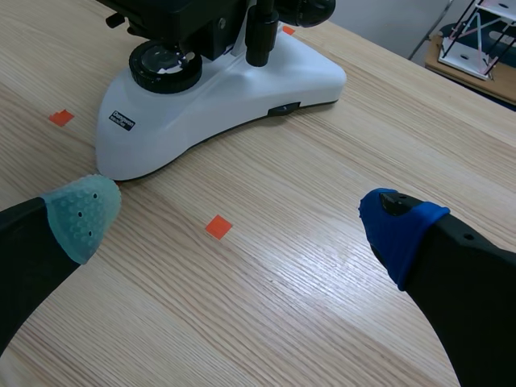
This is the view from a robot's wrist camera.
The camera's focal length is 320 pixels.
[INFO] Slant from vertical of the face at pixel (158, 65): 88 degrees
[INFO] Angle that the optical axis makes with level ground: 59 degrees
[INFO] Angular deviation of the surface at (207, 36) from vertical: 9 degrees
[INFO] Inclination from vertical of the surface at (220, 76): 61 degrees
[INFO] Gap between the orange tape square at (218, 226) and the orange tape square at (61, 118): 19.4cm
